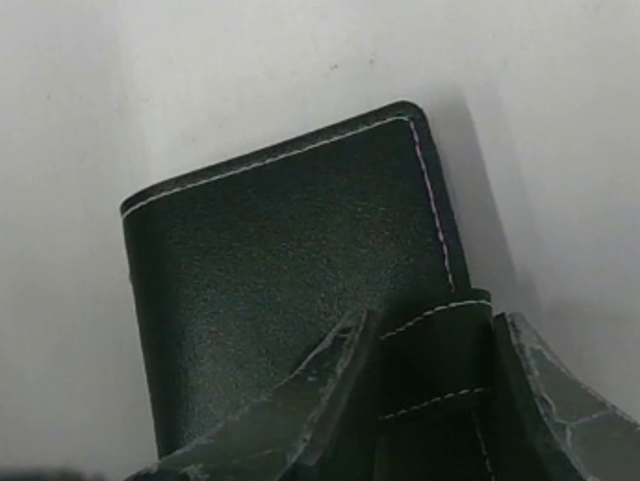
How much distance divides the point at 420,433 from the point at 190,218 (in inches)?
2.70

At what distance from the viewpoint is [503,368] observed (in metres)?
0.121

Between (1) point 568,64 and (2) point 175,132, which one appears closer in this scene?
(1) point 568,64

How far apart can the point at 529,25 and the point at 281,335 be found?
8.4 cm

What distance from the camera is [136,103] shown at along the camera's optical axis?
20.9 cm

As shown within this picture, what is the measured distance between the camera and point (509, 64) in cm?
16.9

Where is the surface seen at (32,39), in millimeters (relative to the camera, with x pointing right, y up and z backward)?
(-75, 53, -226)

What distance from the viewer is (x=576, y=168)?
0.522 feet

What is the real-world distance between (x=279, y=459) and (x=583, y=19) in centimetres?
12.1

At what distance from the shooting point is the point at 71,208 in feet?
0.697

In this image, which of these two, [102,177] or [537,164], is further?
[102,177]

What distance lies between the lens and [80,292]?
208 mm

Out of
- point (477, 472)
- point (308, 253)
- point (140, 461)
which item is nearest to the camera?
point (477, 472)

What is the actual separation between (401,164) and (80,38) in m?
0.104

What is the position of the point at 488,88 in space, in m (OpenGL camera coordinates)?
(0.037, 0.033, -0.170)

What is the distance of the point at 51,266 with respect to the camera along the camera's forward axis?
21.3 cm

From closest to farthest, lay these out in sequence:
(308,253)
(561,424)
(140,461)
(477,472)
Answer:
(561,424) → (477,472) → (308,253) → (140,461)

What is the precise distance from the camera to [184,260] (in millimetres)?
178

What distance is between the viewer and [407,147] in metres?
0.161

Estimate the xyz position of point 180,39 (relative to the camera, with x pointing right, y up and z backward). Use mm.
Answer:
(-34, 50, -206)

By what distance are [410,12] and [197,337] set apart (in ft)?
0.281

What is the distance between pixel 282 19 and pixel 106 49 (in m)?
0.050

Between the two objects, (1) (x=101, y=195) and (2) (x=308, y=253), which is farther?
(1) (x=101, y=195)
